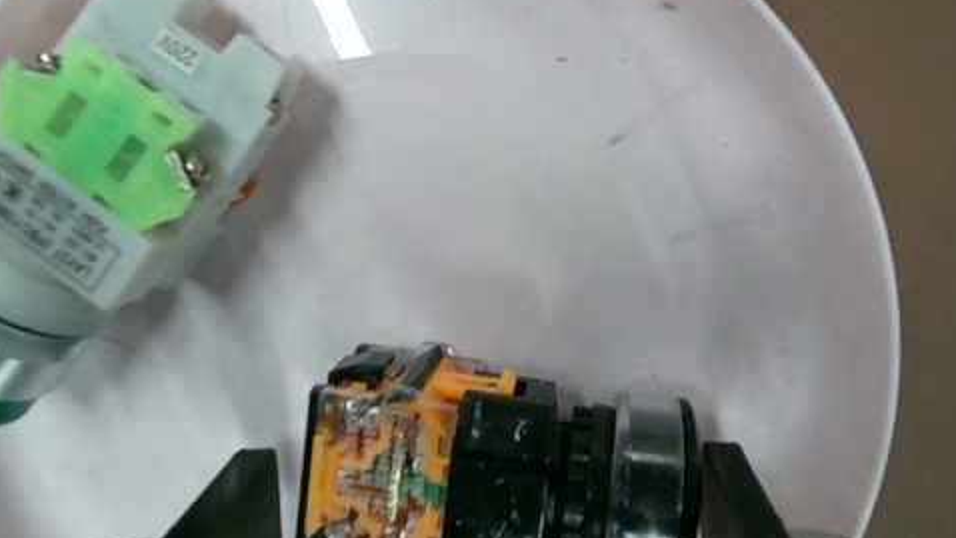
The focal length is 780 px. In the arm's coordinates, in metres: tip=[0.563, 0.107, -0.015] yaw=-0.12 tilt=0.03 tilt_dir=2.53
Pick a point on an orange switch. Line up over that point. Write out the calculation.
Orange switch: pixel (499, 481)
Going straight down, the gripper lands at: (493, 467)
Gap right in the picture ≈ 0.004 m
Gap up in the picture ≈ 0.015 m
Picture right, in the arm's axes = (cos(yaw), sin(yaw)) = (cos(-0.12), sin(-0.12)) = (0.993, -0.120)
Picture up, in the arm's axes = (-sin(yaw), cos(yaw)) = (0.120, 0.993)
Move = gap right × picture right + gap up × picture up = 0.004 × (0.993, -0.120) + 0.015 × (0.120, 0.993) = (0.006, 0.014) m
Goal = tip + move = (0.563, 0.107) + (0.006, 0.014) = (0.569, 0.121) m
Distance to move = √(0.006² + 0.014²) = 0.015 m
Lined up already (within 0.02 m)? 0.015 < 0.02, so yes
